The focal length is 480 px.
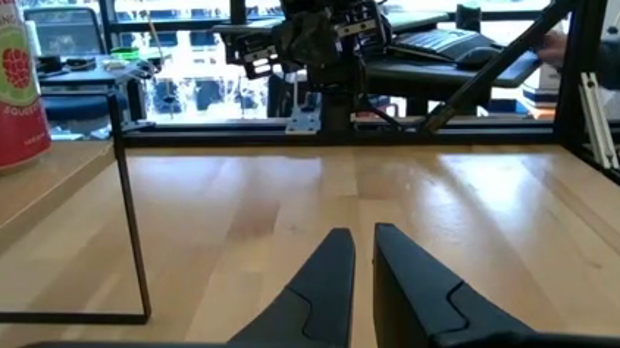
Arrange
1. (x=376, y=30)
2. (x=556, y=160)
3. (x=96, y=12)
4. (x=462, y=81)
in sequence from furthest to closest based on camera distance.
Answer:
1. (x=96, y=12)
2. (x=462, y=81)
3. (x=556, y=160)
4. (x=376, y=30)

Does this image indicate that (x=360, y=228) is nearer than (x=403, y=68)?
Yes

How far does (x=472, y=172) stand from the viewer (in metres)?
0.65

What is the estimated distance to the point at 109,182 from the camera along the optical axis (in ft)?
2.07

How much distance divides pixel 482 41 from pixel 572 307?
3.553 feet

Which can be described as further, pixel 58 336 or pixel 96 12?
pixel 96 12

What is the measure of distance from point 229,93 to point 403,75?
2.73 metres

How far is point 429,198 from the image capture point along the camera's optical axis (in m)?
0.57

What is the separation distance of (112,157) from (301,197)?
0.977 feet

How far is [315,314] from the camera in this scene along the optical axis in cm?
6.5

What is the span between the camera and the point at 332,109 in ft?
2.47

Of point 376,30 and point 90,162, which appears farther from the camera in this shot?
point 376,30

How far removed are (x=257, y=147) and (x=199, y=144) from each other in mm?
100

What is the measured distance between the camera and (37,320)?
0.37 meters

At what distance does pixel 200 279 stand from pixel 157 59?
222.9 cm

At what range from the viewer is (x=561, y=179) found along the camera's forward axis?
0.62 meters

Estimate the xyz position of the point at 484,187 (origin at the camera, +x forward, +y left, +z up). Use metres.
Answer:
(0.601, -0.219, -0.016)

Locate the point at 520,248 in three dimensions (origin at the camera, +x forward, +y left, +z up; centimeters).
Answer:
(46.3, -20.4, -7.2)

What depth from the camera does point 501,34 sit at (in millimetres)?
3598

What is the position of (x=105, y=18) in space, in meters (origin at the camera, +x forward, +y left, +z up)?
(3.462, 1.522, 1.155)

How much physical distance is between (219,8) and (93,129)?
1.25m

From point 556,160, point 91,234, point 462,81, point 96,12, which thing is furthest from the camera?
point 96,12

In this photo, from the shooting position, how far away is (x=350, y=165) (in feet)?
2.24
